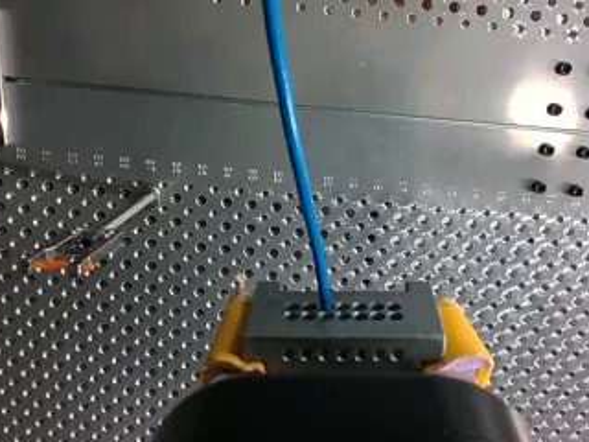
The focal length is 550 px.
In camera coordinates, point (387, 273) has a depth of 18.1 in.
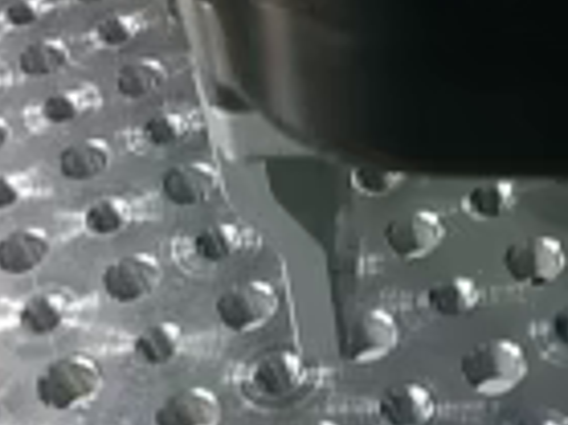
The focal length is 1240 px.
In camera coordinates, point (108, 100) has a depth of 9.0 in.
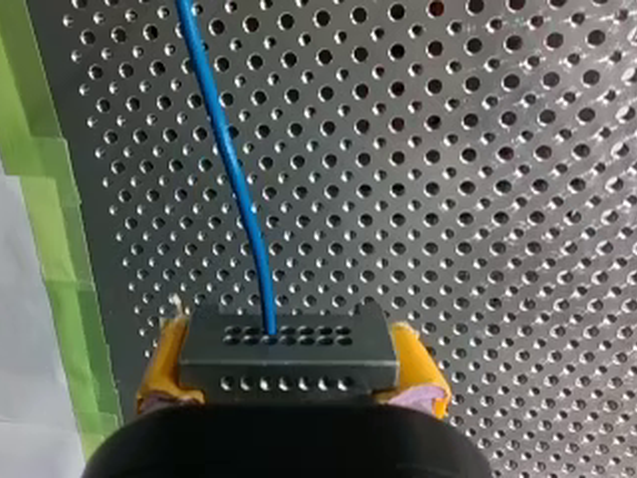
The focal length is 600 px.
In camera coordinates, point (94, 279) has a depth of 17.0 in.
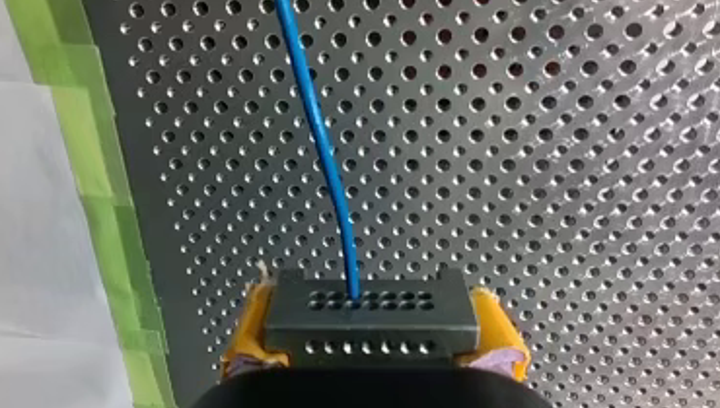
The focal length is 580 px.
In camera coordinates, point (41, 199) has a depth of 17.2 in.
